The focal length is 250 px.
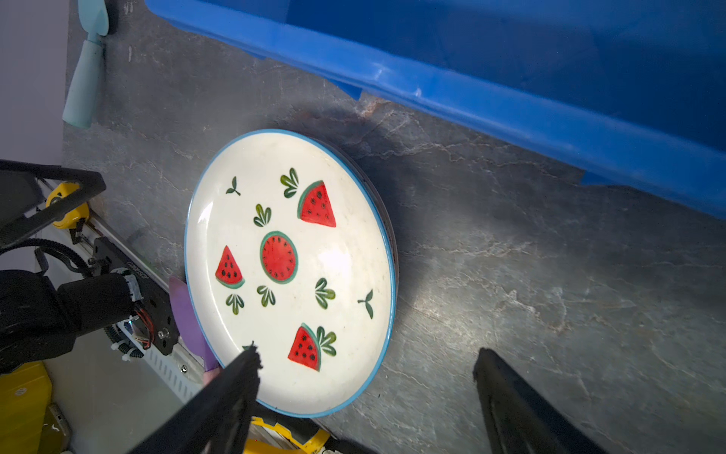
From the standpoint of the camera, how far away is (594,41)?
139mm

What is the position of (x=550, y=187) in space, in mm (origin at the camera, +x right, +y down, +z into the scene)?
(113, -18, 158)

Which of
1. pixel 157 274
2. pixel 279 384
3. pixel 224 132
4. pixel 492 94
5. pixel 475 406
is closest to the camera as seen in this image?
pixel 492 94

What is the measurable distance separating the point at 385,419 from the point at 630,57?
28.5 cm

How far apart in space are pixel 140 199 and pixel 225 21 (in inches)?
12.83

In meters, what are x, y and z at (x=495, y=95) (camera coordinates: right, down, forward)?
(0.040, -0.036, 0.080)

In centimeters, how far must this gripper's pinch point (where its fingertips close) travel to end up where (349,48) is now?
11.2

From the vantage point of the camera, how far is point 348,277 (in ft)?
0.602

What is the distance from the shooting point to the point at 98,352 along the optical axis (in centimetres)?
42.4

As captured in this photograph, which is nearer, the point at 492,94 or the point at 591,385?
the point at 492,94

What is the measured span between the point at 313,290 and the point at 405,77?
0.514ft

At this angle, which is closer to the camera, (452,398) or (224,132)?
(452,398)

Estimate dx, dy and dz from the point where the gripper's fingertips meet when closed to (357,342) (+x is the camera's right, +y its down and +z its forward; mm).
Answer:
(-6, 33, 89)

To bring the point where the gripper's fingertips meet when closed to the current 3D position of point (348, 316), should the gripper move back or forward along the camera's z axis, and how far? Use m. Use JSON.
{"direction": "forward", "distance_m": 0.092}

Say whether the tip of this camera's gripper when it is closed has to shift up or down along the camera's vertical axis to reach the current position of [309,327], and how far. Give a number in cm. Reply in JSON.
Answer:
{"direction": "down", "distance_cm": 3.0}

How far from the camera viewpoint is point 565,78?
0.477 feet

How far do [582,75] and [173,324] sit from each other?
0.452m

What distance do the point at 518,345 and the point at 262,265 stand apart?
0.665 ft

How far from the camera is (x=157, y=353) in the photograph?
1.150 feet

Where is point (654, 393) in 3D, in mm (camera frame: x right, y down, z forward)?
(166, 95, 147)

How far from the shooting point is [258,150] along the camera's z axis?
20.5 centimetres

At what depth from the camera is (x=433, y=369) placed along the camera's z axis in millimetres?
199

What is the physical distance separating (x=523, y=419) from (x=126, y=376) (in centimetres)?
56.0

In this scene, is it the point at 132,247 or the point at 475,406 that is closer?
the point at 475,406

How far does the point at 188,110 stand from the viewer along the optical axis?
284 millimetres

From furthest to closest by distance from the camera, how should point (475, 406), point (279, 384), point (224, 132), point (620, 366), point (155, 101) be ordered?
1. point (155, 101)
2. point (224, 132)
3. point (279, 384)
4. point (475, 406)
5. point (620, 366)

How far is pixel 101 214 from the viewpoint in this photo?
0.384 metres
